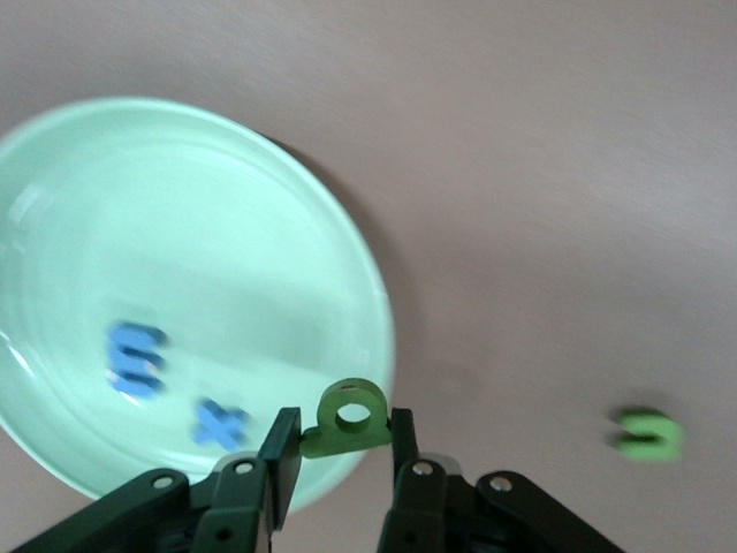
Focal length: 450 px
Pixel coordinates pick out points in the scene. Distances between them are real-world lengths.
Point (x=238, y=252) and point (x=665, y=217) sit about 18.7 cm from each other.
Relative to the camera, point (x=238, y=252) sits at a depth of 20.4 cm.
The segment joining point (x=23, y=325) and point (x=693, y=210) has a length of 31.5 cm.
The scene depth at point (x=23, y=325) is 21.9 cm.
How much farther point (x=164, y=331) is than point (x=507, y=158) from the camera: 3.1 cm.
